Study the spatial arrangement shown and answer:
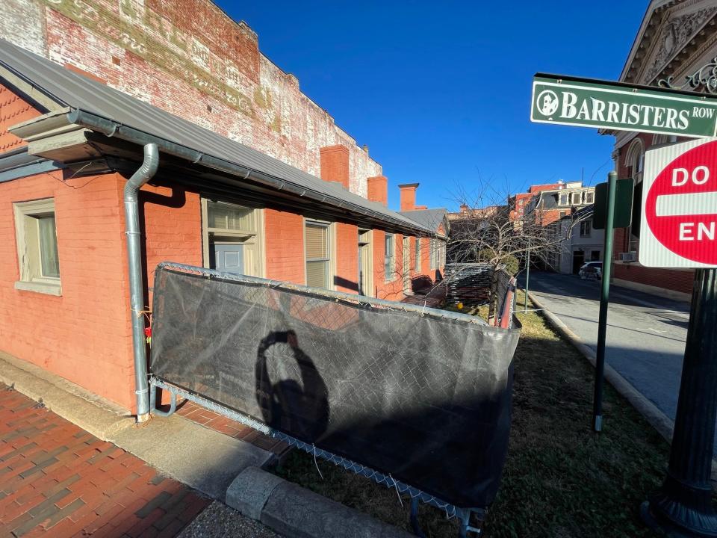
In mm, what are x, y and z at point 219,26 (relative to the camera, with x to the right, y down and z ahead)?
(-4588, -7982, 10242)

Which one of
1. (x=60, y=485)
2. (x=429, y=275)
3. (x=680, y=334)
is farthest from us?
(x=429, y=275)

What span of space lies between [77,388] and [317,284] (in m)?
4.23

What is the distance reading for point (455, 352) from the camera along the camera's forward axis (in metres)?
1.71

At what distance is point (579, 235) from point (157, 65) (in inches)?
1560

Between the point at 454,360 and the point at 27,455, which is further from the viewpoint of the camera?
the point at 27,455

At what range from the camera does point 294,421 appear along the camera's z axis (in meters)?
2.37

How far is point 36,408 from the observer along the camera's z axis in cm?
363

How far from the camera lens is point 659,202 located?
1893 mm

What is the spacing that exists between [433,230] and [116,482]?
13.7 metres

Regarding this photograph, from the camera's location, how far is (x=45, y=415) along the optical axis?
3500 millimetres

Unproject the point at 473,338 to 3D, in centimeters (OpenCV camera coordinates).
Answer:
(61, 37, 166)

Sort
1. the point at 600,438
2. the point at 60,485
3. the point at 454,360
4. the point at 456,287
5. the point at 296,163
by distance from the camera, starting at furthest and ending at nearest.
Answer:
the point at 296,163 > the point at 456,287 > the point at 600,438 > the point at 60,485 > the point at 454,360

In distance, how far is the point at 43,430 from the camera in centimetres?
325

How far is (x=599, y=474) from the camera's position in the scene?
2.76 m

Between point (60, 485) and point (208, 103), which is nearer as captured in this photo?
point (60, 485)

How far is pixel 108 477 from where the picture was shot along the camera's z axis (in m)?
2.60

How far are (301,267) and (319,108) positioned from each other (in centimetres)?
1299

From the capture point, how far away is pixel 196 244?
12.7ft

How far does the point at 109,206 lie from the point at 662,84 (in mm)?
4832

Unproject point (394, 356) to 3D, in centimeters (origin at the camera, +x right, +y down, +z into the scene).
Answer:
(22, 53, 190)

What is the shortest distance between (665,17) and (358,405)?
23118mm

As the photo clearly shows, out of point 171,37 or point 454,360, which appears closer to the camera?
point 454,360
